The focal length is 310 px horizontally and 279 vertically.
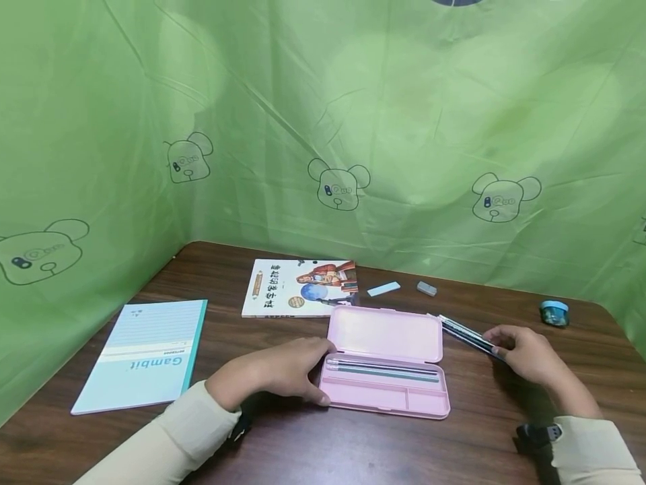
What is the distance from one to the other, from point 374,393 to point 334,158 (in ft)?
1.455

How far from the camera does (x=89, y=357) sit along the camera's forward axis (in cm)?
53.9

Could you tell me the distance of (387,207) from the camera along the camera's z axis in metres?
0.618

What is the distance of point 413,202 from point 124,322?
1.925 ft

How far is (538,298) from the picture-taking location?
69.6 cm

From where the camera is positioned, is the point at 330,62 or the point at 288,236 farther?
the point at 288,236

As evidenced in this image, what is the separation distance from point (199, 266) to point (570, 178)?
0.769 metres

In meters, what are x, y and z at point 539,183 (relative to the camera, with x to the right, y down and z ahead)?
(0.393, -0.118, 0.538)

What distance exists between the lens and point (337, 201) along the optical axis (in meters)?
0.632

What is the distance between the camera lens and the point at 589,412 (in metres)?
0.373

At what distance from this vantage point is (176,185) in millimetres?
667

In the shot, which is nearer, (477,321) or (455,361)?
(455,361)

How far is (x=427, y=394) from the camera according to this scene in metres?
0.478

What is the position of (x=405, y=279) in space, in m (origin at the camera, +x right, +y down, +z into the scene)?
(0.191, 0.096, 0.711)

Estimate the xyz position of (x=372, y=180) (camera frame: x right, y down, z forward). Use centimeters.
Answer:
(9.6, -13.1, 58.9)

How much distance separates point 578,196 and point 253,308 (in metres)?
0.652

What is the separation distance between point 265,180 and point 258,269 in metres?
0.216

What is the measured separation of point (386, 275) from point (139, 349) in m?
0.499

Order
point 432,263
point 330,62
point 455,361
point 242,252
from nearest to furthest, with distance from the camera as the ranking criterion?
1. point 330,62
2. point 455,361
3. point 432,263
4. point 242,252

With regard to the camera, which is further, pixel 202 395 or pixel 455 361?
pixel 455 361

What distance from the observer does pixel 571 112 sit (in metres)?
0.457

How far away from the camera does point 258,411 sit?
479 mm

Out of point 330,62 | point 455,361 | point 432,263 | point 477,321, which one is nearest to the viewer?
point 330,62
